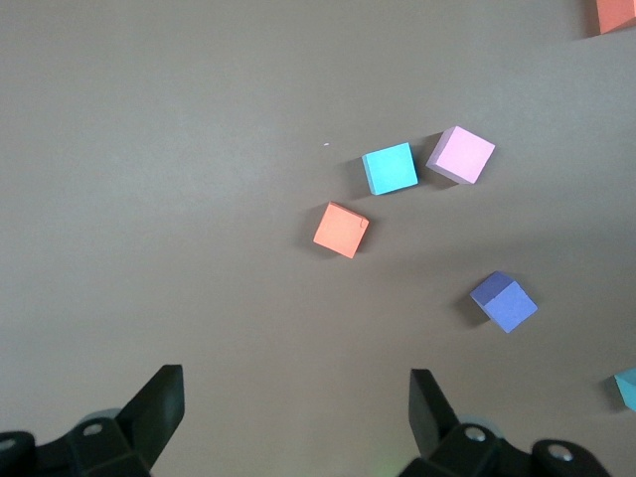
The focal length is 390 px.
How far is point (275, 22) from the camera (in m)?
0.566
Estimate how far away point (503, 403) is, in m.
0.654
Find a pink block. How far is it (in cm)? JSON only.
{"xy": [460, 156], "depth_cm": 53.3}
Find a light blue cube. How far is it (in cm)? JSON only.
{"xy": [390, 168], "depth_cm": 54.0}
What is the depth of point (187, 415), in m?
0.670
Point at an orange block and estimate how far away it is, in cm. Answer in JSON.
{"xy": [341, 229], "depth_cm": 55.4}
